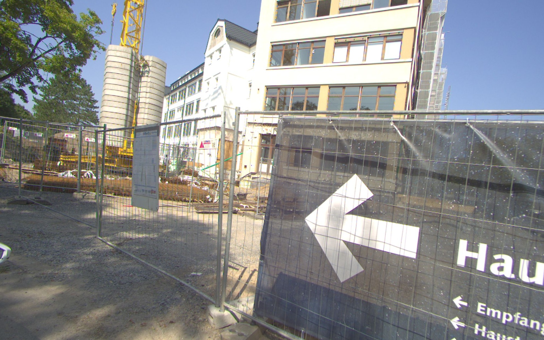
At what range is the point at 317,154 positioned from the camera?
92.2 inches

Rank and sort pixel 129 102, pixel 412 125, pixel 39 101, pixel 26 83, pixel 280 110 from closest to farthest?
pixel 412 125 → pixel 280 110 → pixel 129 102 → pixel 26 83 → pixel 39 101

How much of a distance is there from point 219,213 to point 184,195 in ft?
7.69

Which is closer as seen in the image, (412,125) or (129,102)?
(412,125)

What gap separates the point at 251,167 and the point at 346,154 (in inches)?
920

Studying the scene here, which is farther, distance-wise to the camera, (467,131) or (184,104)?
(184,104)

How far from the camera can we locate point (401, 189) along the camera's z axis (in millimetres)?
2050

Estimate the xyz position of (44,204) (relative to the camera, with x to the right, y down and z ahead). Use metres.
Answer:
(-5.58, 0.65, 6.83)

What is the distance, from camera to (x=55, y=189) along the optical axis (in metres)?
8.97

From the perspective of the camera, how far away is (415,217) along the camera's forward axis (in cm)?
197

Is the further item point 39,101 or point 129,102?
point 39,101

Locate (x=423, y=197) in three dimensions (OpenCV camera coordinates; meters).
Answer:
(1.07, 0.13, 1.98)

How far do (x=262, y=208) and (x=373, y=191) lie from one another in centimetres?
867

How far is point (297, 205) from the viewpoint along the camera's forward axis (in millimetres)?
2388

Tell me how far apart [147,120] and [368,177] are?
1561 centimetres

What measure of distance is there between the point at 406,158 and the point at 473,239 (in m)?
0.66

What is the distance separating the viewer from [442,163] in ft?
6.37

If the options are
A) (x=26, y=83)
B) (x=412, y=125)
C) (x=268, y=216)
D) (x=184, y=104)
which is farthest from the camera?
(x=184, y=104)

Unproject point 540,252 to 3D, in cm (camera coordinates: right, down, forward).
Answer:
(156, 42, 163)

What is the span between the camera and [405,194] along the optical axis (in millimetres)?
2038

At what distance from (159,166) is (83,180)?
28.7ft

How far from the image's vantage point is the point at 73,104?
64.2 meters

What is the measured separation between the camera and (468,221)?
1.79 metres
